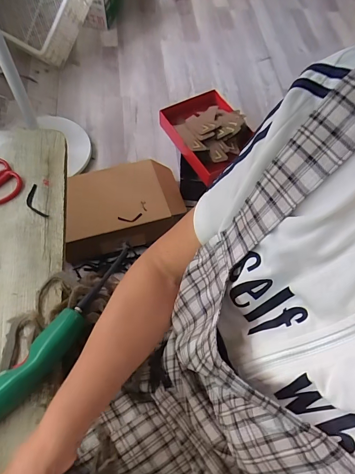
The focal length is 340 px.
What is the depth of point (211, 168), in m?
1.105
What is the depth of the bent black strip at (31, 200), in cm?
58.8
